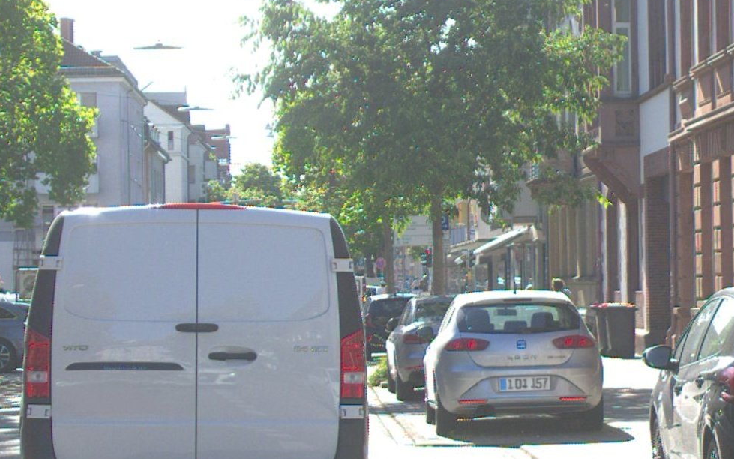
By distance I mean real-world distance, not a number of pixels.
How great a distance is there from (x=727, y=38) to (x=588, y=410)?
1772 centimetres

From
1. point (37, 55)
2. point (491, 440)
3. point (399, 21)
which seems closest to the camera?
point (491, 440)

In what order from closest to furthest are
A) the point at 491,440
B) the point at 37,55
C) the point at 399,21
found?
the point at 491,440 → the point at 399,21 → the point at 37,55

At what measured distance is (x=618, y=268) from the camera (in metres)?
58.5

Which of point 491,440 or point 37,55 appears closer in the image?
point 491,440

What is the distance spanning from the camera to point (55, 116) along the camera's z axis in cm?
5674

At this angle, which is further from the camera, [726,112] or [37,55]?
[37,55]

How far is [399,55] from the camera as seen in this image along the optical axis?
39.9m

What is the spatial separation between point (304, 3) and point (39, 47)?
642 centimetres

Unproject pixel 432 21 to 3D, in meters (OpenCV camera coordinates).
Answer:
(1.00, -3.16, 39.40)

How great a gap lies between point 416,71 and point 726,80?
5.32 m

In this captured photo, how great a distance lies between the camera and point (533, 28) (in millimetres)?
40290

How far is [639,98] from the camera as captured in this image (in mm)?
51646

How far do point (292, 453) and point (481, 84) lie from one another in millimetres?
25426

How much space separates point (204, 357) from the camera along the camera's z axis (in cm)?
1301

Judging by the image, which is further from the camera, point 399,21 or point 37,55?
point 37,55

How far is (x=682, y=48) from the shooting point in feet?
160

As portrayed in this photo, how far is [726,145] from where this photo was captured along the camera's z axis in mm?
42200

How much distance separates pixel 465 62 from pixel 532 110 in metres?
4.82

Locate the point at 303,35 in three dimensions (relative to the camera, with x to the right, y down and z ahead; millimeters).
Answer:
(-1027, -3110, 41698)

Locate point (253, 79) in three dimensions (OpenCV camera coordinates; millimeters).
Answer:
(-1777, -2334, 40470)

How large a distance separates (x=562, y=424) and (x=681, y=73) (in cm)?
2289

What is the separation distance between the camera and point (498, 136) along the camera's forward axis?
38.8 m
